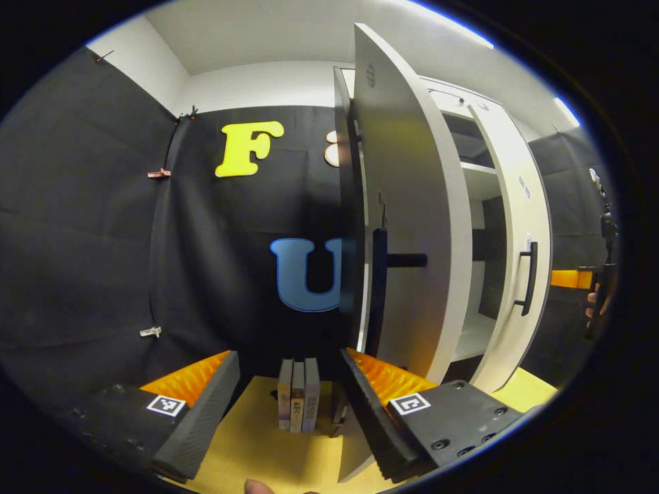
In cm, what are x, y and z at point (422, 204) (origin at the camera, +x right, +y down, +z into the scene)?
(6.9, -3.5, 14.9)

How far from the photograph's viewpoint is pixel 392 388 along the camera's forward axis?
0.285 feet

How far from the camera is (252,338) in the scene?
765 mm

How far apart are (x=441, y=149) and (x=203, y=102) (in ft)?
4.25

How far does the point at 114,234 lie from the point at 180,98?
3.391 feet

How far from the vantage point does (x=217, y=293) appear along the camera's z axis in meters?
0.75

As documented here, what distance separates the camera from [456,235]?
11.0cm

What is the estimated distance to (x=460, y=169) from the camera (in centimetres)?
11.1

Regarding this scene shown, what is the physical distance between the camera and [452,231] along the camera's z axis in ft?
0.36

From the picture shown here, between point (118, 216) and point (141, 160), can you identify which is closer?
point (118, 216)

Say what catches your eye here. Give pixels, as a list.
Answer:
- table (261,439)

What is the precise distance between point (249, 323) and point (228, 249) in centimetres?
34.2

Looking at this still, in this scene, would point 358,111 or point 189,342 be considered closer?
point 358,111

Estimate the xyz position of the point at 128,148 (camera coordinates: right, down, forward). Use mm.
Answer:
(-684, -418, 450)

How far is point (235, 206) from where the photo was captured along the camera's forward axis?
779 mm

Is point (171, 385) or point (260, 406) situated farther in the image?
point (260, 406)

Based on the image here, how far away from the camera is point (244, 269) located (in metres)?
0.77

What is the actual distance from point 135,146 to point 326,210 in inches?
31.80
